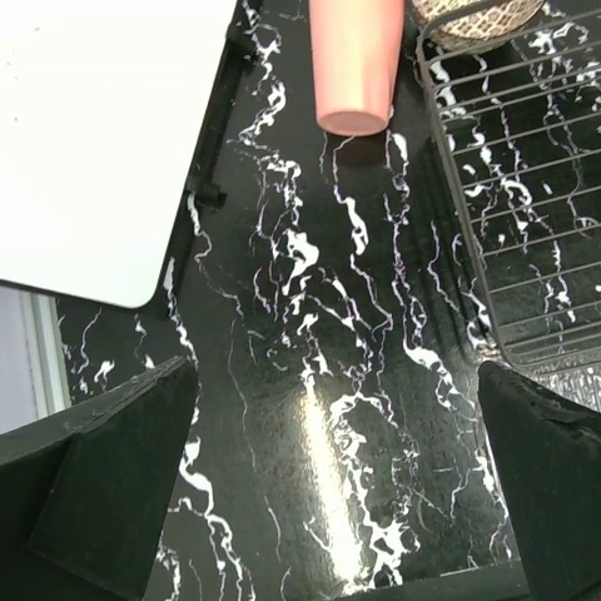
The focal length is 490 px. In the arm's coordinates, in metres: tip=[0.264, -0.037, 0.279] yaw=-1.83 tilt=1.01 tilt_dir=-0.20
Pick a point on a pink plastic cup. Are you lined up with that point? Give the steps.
Pink plastic cup: at (356, 34)
Going straight down, the gripper lands at: (370, 371)
Gap right in the picture ≈ -0.008 m
Gap up in the picture ≈ 0.262 m
Picture right, in the arm's axes = (cos(yaw), sin(yaw)) = (cos(-1.83), sin(-1.83)) = (-0.256, -0.967)
Picture up, in the arm's axes = (-sin(yaw), cos(yaw)) = (0.967, -0.256)
Move = gap right × picture right + gap up × picture up = -0.008 × (-0.256, -0.967) + 0.262 × (0.967, -0.256) = (0.255, -0.059) m
Target = tip + move = (0.264, -0.037) + (0.255, -0.059) = (0.519, -0.096) m
Length of the move = √(0.255² + (-0.059)²) = 0.262 m
Lined up (within 0.02 m)? 0.262 ≥ 0.02, so no
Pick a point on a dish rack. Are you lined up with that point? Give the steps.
Dish rack: at (586, 138)
Going straight down, the gripper lands at: (370, 371)
Gap right in the picture ≈ 0.190 m
Gap up in the picture ≈ 0.205 m
Picture right, in the arm's axes = (cos(yaw), sin(yaw)) = (cos(-1.83), sin(-1.83)) = (-0.256, -0.967)
Picture up, in the arm's axes = (-sin(yaw), cos(yaw)) = (0.967, -0.256)
Move = gap right × picture right + gap up × picture up = 0.190 × (-0.256, -0.967) + 0.205 × (0.967, -0.256) = (0.150, -0.236) m
Target = tip + move = (0.264, -0.037) + (0.150, -0.236) = (0.414, -0.273) m
Length of the move = √(0.150² + (-0.236)²) = 0.280 m
Lined up (within 0.02 m)? 0.280 ≥ 0.02, so no
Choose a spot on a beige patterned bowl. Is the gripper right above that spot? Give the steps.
Beige patterned bowl: at (497, 21)
Going straight down, the gripper lands at: (370, 371)
Gap right in the picture ≈ 0.099 m
Gap up in the picture ≈ 0.265 m
Picture right, in the arm's axes = (cos(yaw), sin(yaw)) = (cos(-1.83), sin(-1.83)) = (-0.256, -0.967)
Picture up, in the arm's axes = (-sin(yaw), cos(yaw)) = (0.967, -0.256)
Move = gap right × picture right + gap up × picture up = 0.099 × (-0.256, -0.967) + 0.265 × (0.967, -0.256) = (0.231, -0.164) m
Target = tip + move = (0.264, -0.037) + (0.231, -0.164) = (0.495, -0.201) m
Length of the move = √(0.231² + (-0.164)²) = 0.283 m
Lined up (within 0.02 m)? 0.283 ≥ 0.02, so no
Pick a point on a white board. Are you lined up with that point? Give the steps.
White board: at (74, 99)
Going straight down, the gripper lands at: (370, 371)
Gap right in the picture ≈ -0.212 m
Gap up in the picture ≈ 0.193 m
Picture right, in the arm's axes = (cos(yaw), sin(yaw)) = (cos(-1.83), sin(-1.83)) = (-0.256, -0.967)
Picture up, in the arm's axes = (-sin(yaw), cos(yaw)) = (0.967, -0.256)
Move = gap right × picture right + gap up × picture up = -0.212 × (-0.256, -0.967) + 0.193 × (0.967, -0.256) = (0.241, 0.156) m
Target = tip + move = (0.264, -0.037) + (0.241, 0.156) = (0.505, 0.119) m
Length of the move = √(0.241² + 0.156²) = 0.287 m
Lined up (within 0.02 m)? 0.287 ≥ 0.02, so no
